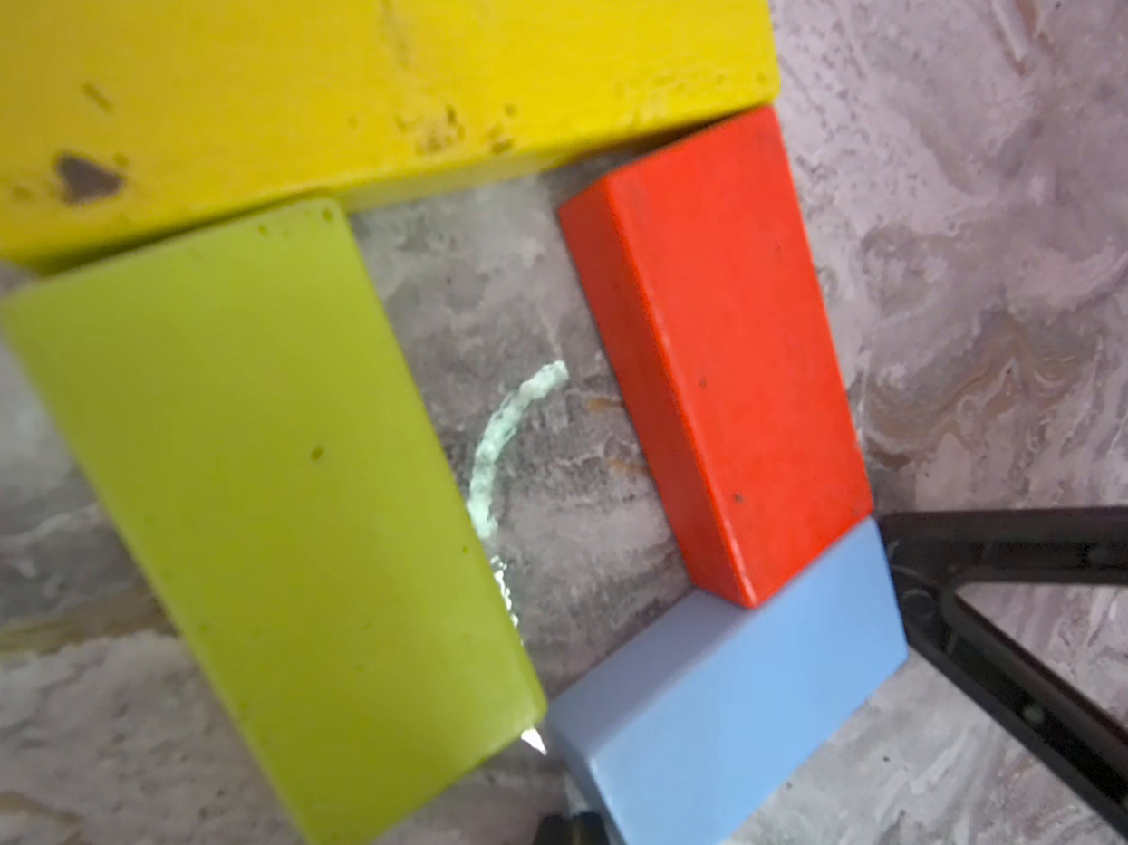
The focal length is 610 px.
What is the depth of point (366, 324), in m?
0.062
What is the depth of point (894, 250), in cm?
11.6
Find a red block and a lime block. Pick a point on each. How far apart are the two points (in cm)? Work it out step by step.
Red block: at (725, 340), depth ≈ 8.2 cm
Lime block: at (272, 525), depth ≈ 6.0 cm
Gap across the image ≈ 5.5 cm
Depth gap = 8.2 − 6.0 = 2.2 cm
Distance = √(gap across the image² + depth gap²) = √(5.5² + 2.2²) = 5.9 cm
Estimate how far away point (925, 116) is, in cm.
11.5
